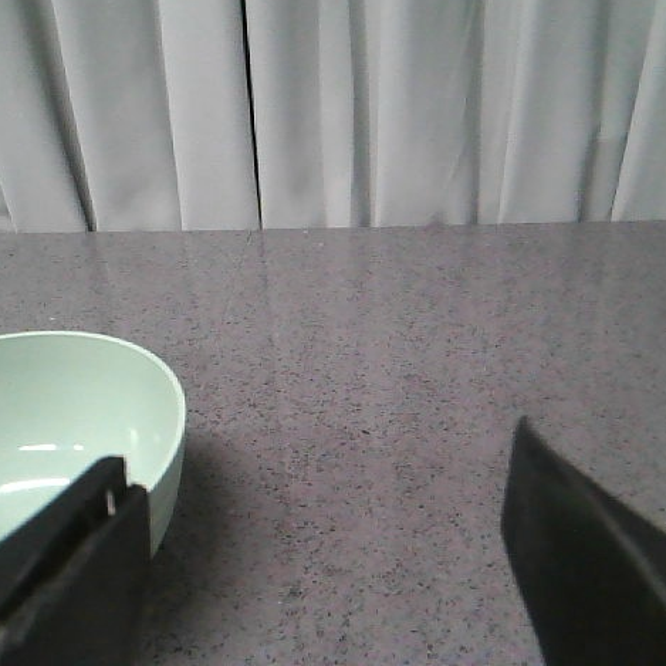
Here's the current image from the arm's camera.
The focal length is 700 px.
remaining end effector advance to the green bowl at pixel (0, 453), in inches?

10.6 in

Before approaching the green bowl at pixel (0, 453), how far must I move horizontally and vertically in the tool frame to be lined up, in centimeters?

left 19.1 cm, then down 16.0 cm

